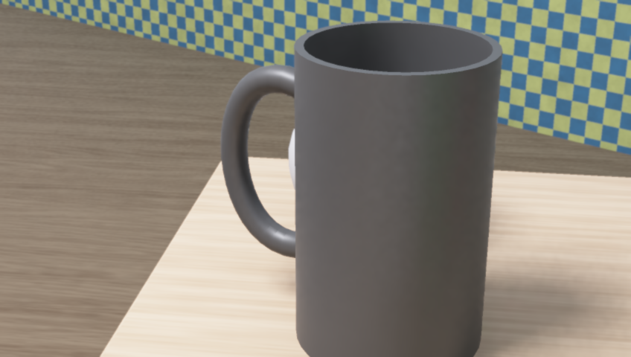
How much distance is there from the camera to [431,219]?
0.312 metres

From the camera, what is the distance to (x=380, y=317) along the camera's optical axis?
12.76 inches

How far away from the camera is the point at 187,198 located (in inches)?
104.93

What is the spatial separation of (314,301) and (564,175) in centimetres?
20.8

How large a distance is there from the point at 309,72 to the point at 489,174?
68 millimetres

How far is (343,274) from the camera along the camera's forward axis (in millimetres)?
323

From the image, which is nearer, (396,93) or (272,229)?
(396,93)

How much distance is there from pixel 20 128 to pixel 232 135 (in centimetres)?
294.4

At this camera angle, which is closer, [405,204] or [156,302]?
[405,204]

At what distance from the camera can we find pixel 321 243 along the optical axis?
32.5cm

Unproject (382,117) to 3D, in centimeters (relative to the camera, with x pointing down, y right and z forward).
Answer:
(-1.8, 2.0, 29.8)

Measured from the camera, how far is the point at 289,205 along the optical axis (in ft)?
1.526

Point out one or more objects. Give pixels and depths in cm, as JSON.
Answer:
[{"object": "mug", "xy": [381, 184], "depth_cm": 30.6}]

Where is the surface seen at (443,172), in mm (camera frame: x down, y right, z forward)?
(-2, 39, 307)

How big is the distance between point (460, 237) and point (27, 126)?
9.904ft

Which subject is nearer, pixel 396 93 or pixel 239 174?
pixel 396 93

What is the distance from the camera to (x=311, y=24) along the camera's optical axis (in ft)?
11.785

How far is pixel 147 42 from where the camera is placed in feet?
13.550
